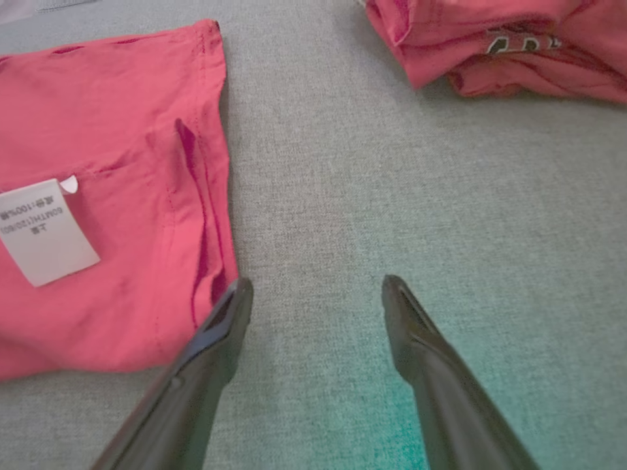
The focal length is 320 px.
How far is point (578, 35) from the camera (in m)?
0.147
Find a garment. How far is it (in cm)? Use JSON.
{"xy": [95, 109], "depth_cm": 17.0}
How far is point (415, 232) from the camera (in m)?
0.134
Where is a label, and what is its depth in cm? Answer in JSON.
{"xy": [28, 213], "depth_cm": 10.8}
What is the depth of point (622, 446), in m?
0.099
